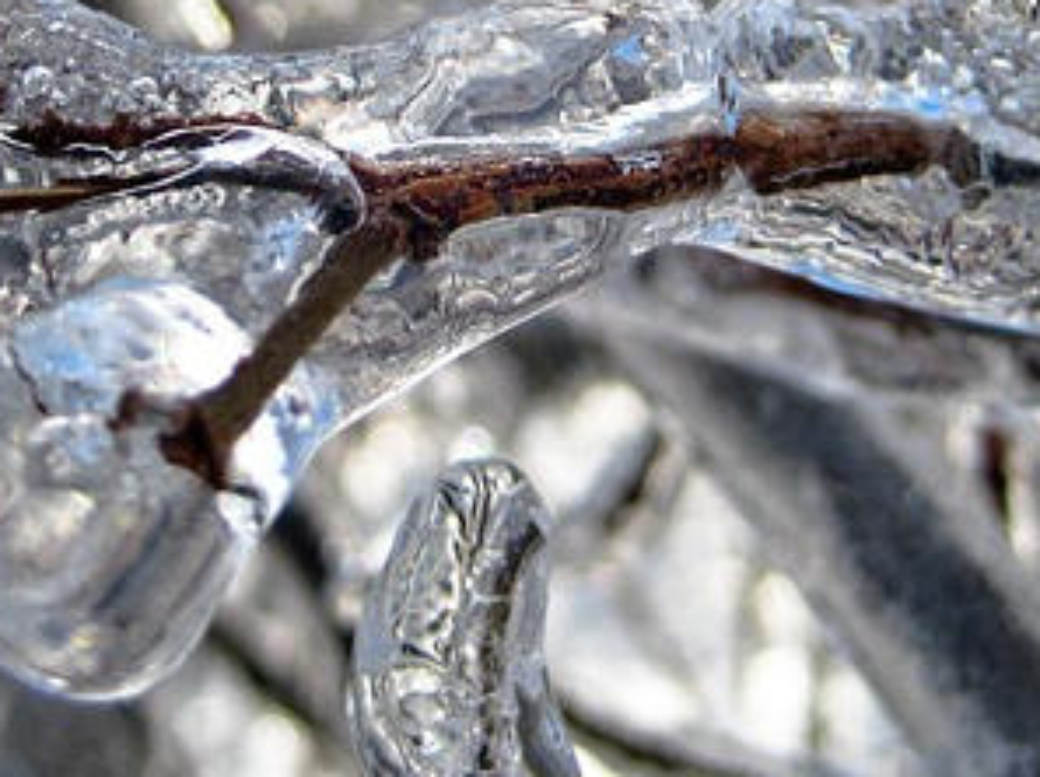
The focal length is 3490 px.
[INFO] camera depth of the ice shell located at 103,488: 0.16 m
[INFO] camera-to-point 29,236 distance: 0.18 m
[INFO] point-to-point distance point 264,162–the ice shell located at 103,488: 0.02 m
[INFO] depth at point 264,162: 0.18 m
[INFO] point 646,134 distance from lens: 0.19 m
[INFO] point 29,236 to point 646,134 straight line: 0.03 m
